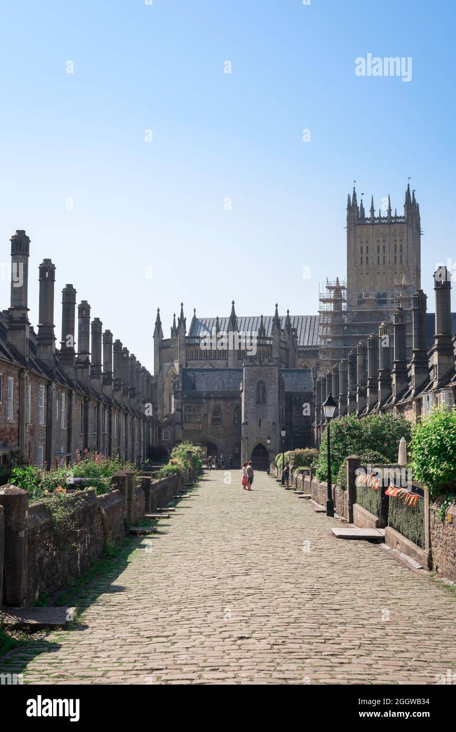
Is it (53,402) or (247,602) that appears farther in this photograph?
(53,402)

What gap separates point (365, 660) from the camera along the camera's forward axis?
7262mm

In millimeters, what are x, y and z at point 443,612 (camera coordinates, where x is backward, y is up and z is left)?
(-9867, -3147, -2753)

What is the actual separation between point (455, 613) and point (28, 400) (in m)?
23.7

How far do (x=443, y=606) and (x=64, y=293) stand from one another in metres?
34.3

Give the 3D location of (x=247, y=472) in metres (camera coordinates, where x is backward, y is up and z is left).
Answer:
(-39.81, -5.50, -1.01)

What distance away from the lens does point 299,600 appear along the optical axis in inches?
406

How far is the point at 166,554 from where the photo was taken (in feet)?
49.6

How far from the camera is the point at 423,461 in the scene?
12.9 metres

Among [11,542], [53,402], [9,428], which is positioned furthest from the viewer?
[53,402]

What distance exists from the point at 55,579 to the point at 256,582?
299 cm

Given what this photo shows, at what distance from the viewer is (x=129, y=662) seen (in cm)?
722

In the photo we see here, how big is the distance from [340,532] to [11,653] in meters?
12.0

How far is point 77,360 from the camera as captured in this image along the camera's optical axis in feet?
154

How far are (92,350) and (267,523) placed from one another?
3110cm

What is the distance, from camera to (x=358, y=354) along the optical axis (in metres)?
60.4

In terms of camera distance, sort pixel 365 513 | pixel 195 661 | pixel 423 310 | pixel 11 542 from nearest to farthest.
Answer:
pixel 195 661, pixel 11 542, pixel 365 513, pixel 423 310

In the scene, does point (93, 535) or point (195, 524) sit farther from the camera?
point (195, 524)

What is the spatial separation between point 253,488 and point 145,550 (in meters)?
26.8

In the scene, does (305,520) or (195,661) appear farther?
(305,520)

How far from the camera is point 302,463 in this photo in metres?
52.0
